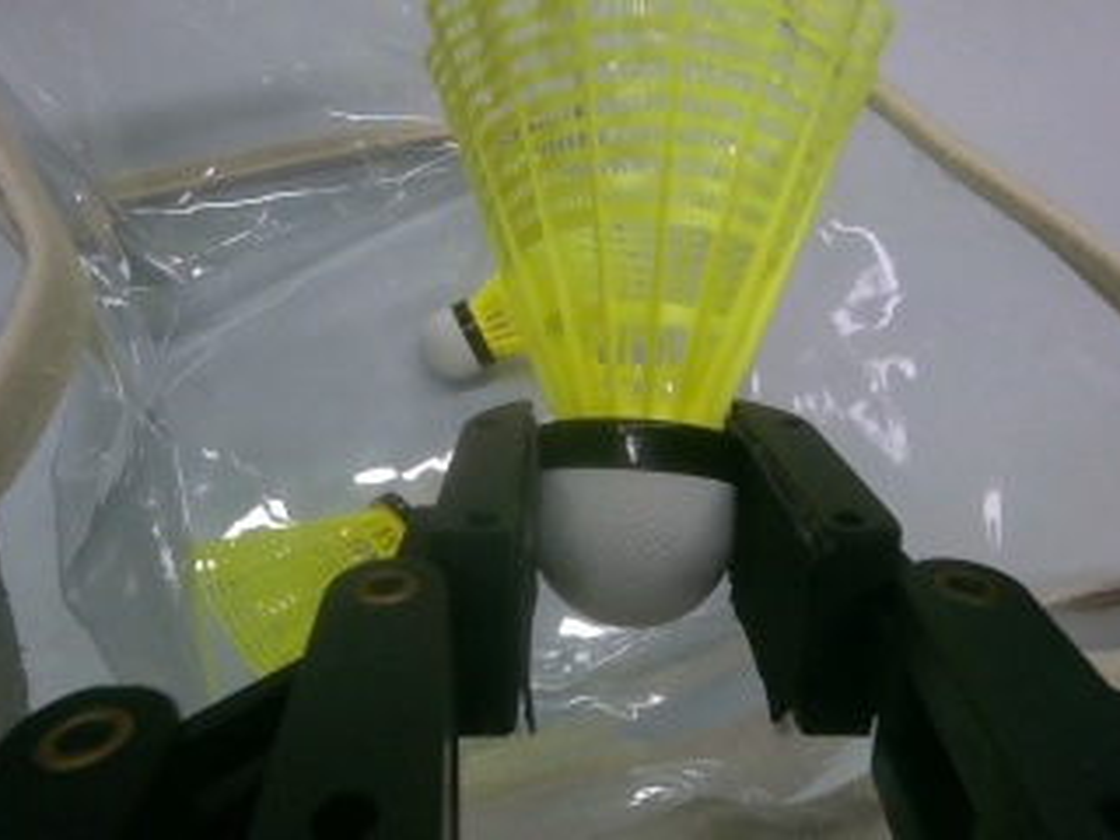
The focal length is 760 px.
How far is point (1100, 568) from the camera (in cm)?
34.5
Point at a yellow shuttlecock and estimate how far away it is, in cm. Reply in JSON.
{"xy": [470, 337], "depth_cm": 27.4}
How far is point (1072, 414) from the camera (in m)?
0.364
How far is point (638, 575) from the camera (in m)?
0.091
